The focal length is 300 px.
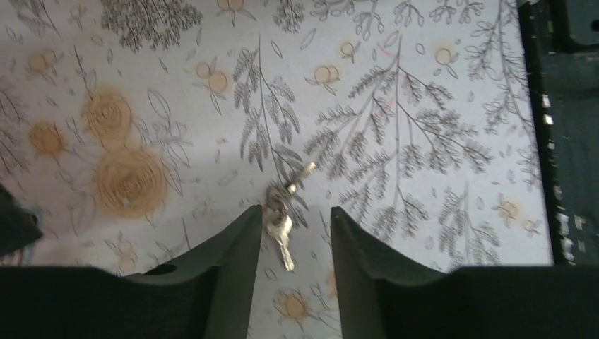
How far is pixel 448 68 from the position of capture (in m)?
0.171

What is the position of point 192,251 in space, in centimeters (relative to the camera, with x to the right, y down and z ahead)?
(-3.2, 2.3, 9.0)

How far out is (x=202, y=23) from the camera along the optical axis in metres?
0.173

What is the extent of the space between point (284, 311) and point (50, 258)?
14.1cm

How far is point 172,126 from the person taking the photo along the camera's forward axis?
17.5cm

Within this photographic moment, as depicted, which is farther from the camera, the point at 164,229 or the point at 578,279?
the point at 164,229

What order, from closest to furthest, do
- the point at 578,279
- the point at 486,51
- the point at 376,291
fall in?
the point at 578,279, the point at 376,291, the point at 486,51

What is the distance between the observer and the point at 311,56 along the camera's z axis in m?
0.173

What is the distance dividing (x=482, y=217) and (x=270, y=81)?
144 millimetres

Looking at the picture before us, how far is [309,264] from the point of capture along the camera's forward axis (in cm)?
17.5

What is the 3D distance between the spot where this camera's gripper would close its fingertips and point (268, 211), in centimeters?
3.0

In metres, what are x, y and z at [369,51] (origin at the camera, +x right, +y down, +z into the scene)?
(0.039, -0.069, 0.172)

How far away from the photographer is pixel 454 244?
6.82 inches

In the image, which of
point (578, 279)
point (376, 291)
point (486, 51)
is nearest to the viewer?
point (578, 279)

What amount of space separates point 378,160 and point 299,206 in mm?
52

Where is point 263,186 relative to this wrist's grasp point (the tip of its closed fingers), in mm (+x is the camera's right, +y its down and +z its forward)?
(-19, -11, 25)

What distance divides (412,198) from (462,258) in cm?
4.5

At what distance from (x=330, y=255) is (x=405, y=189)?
57 millimetres

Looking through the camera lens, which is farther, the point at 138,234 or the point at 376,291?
the point at 138,234

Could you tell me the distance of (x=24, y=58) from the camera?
6.90 inches

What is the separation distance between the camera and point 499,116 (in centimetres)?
17.1

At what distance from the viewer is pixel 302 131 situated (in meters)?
0.173

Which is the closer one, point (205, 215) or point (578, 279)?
point (578, 279)

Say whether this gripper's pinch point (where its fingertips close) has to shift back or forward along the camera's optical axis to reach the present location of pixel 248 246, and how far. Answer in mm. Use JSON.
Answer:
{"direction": "back", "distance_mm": 43}

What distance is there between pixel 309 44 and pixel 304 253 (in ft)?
0.392

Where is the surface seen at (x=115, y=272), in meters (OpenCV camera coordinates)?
(-0.109, 0.058, 0.177)

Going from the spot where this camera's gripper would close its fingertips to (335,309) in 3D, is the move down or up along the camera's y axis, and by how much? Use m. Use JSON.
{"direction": "down", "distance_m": 0.061}
